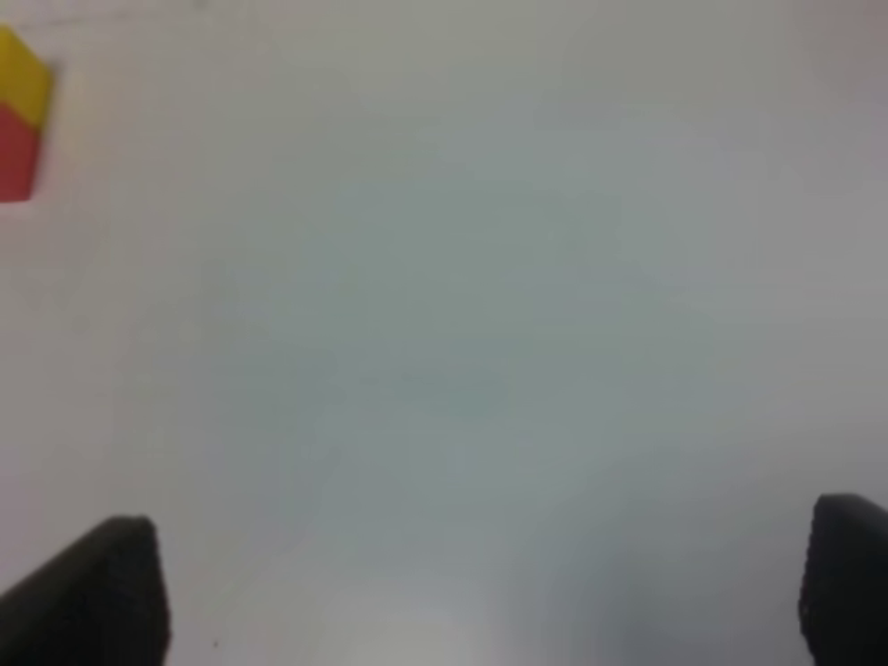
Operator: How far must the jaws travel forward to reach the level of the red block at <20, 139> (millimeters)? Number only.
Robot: 330
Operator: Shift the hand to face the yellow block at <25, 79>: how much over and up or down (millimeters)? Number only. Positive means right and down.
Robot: (-203, -26)
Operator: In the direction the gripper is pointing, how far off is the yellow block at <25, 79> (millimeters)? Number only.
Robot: 351
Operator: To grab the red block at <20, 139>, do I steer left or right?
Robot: left
